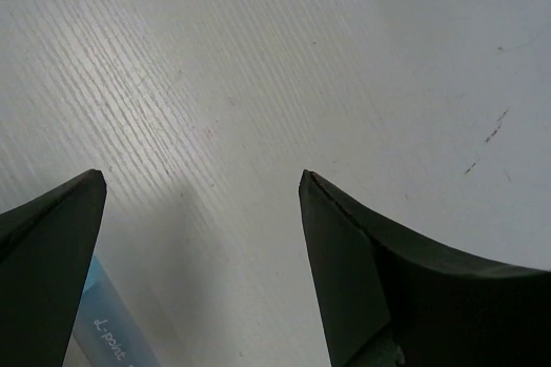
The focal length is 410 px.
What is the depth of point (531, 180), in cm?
30.9
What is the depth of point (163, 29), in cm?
21.8
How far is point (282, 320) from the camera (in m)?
0.224
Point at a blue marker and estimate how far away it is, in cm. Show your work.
Pixel: (115, 340)
Opposite edges: (81, 348), (131, 318)
Size in pixels = √((131 − 81)² + (348 − 318)²) = 58 px
Physical size ≈ 2.5 cm
Depth = focal length × physical size / size in pixels = 410 × 2.5 / 58 = 17.7 cm
